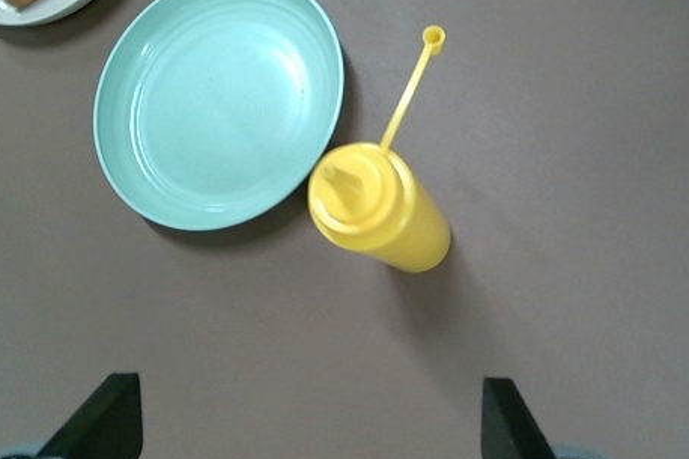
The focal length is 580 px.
Along the tool's pointing axis, how far past the tip is the yellow squeeze bottle at pixel x=370, y=205 (millimeters)?

76 mm.

What lateral offset separates the yellow squeeze bottle at pixel x=370, y=205 from the gripper's fingertips (millimeters)?

Right 18 mm.

To have my jaws aim straight at the yellow squeeze bottle at pixel x=370, y=205, which way in my camera view: up or down?

Up.

